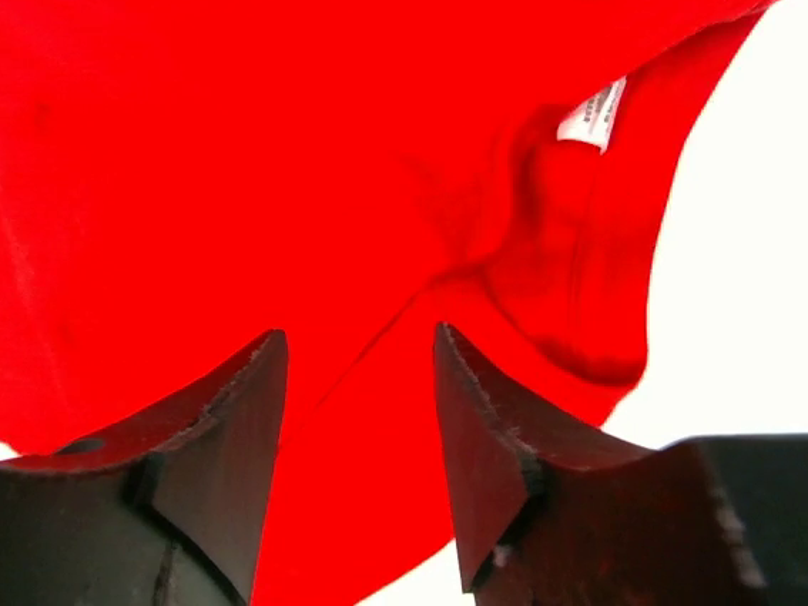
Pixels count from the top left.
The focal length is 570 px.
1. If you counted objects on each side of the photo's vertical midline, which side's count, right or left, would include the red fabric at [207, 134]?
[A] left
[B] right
A
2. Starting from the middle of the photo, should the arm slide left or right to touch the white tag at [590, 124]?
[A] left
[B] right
B
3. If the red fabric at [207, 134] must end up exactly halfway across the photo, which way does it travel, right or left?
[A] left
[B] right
B
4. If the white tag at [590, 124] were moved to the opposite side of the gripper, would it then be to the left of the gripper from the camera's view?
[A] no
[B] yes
B
